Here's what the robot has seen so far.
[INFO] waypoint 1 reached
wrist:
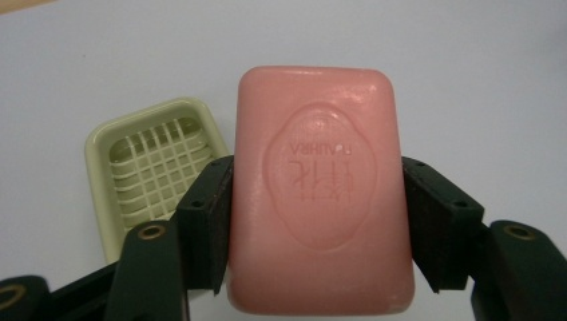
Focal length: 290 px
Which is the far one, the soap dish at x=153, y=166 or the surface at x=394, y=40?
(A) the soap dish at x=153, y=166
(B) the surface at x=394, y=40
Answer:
B
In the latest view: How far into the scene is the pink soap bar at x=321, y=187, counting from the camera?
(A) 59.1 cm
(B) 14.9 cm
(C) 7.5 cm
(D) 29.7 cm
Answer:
C
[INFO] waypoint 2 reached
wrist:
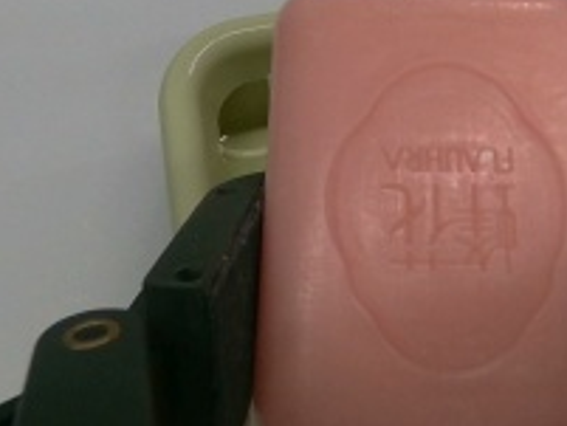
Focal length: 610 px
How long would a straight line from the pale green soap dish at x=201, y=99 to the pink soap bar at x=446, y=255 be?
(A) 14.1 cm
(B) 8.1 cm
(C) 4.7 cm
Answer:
B
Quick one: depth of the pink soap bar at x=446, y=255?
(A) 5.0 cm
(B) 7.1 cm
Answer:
B
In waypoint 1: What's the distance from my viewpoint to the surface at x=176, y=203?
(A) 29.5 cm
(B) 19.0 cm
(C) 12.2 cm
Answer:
B
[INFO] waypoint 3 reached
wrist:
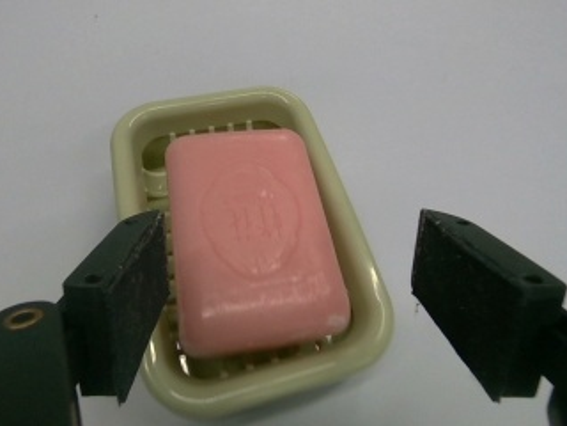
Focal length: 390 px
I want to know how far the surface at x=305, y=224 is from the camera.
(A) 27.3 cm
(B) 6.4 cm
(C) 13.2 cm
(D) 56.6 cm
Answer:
C
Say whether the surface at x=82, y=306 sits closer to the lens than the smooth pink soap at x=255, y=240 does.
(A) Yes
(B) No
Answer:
A
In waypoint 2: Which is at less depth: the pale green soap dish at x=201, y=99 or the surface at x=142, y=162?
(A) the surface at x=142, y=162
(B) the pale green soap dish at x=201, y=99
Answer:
B
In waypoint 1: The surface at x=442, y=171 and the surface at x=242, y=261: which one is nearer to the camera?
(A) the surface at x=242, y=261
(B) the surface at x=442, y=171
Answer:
A
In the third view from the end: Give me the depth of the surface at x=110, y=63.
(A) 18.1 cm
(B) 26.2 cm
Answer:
B
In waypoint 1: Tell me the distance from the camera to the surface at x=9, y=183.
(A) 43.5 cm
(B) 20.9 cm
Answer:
B
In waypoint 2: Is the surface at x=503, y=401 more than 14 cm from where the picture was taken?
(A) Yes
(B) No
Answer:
B
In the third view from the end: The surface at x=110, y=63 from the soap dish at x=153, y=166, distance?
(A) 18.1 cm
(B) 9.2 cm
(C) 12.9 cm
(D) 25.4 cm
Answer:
C
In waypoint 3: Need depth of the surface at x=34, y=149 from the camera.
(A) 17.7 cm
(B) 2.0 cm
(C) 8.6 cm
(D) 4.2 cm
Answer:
A
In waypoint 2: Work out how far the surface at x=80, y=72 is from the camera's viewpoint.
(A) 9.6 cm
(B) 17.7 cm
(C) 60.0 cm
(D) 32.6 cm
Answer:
B
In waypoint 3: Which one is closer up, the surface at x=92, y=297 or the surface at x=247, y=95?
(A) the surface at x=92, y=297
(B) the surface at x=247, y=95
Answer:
A
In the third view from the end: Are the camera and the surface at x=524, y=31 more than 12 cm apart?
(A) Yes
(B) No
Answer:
A
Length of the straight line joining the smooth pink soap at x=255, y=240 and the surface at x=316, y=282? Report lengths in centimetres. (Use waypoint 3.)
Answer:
2.3 cm
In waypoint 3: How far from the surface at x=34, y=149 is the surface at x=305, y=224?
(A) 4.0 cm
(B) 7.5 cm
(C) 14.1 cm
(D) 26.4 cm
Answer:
C
